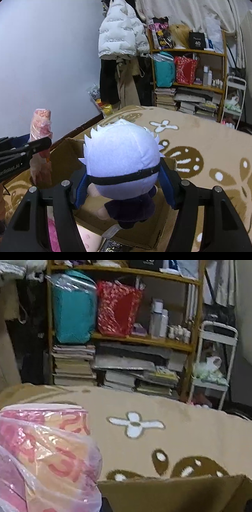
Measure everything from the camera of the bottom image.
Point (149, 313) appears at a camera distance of 129.5 centimeters.
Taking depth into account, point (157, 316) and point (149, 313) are 9.7 centimeters apart.
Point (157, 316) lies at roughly 121.0 centimeters from the camera.
